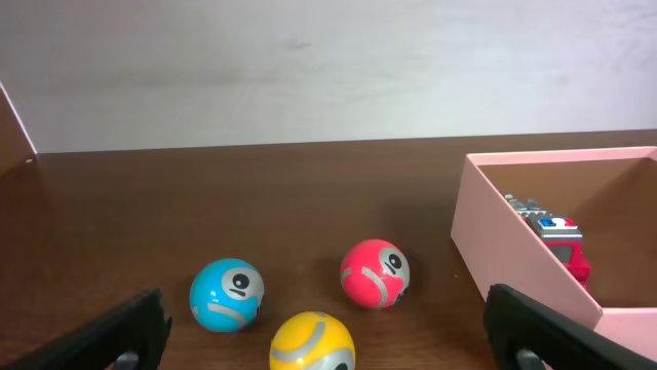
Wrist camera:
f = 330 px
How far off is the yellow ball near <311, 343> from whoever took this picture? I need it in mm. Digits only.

209

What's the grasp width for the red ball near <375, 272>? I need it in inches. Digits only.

2.2

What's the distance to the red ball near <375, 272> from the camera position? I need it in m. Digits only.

0.268

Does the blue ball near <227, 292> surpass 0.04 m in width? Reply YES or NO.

YES

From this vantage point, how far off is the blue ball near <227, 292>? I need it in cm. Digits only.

25.1

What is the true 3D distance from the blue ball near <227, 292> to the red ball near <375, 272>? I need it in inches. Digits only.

4.5

